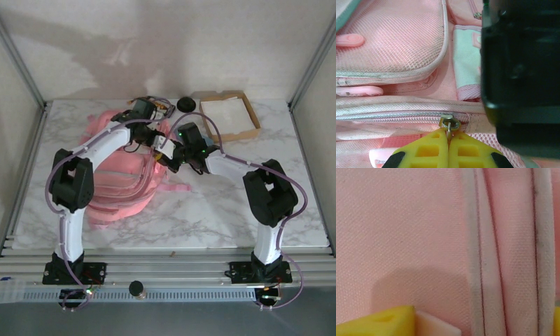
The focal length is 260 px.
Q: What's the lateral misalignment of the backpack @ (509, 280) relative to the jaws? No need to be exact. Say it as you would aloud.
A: One centimetre right.
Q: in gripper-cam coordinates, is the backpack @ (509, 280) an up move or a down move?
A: Up.
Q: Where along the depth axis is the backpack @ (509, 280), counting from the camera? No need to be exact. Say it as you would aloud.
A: Eight centimetres.
